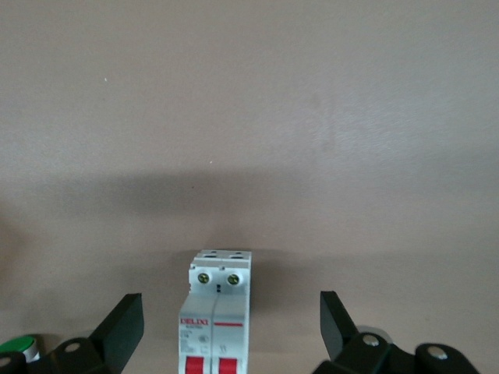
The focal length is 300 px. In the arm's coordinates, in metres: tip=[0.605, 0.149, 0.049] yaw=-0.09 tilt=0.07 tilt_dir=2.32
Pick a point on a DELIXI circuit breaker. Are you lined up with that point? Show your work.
DELIXI circuit breaker: pixel (214, 319)
Going straight down, the gripper lands at: (233, 288)
Error right in the picture: about -0.008 m
Error up in the picture: about -0.009 m
Picture right, in the arm's axes = (cos(yaw), sin(yaw)) = (cos(-0.09), sin(-0.09)) = (0.996, -0.090)
Picture up, in the arm's axes = (-sin(yaw), cos(yaw)) = (0.090, 0.996)
Move = error right * picture right + error up * picture up = -0.008 * (0.996, -0.090) + (-0.009) * (0.090, 0.996) = (-0.009, -0.008) m
Target = tip + move = (0.605, 0.149) + (-0.009, -0.008) = (0.596, 0.141) m
Length of the move = sqrt((-0.009)^2 + (-0.008)^2) = 0.012 m
Lined up (within 0.02 m)? 0.012 < 0.02, so yes
